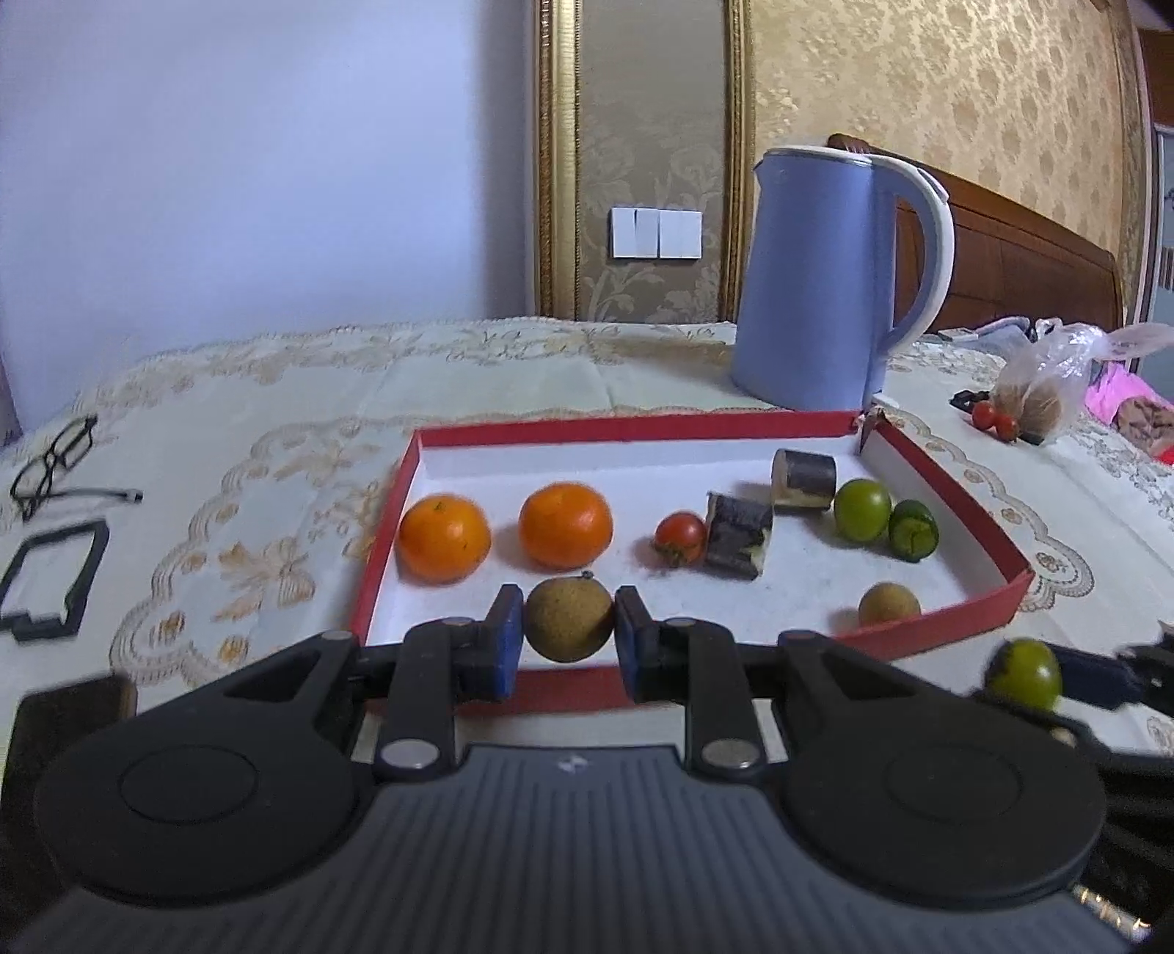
Given the red tomato at (x=679, y=538), is the green fruit at (x=862, y=505) left or right of it in the image? Return JSON.
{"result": "right"}

Express, in the camera's frame, the shift needed to bring the red tomato at (x=679, y=538) to the location of the blue kettle at (x=817, y=332): left/right, up/down, forward/back. Give it in inches. Positive means right and up and forward. Return JSON.
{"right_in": 6.1, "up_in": 5.8, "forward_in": 6.4}

To get the blue kettle at (x=817, y=332) onto the green fruit at (x=862, y=505), is the required image direction down or up? Return JSON.
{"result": "down"}

If a person carried the green fruit at (x=862, y=505) to the blue kettle at (x=817, y=332), would they be moving it farther from the camera or closer to the camera? Return JSON.
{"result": "farther"}

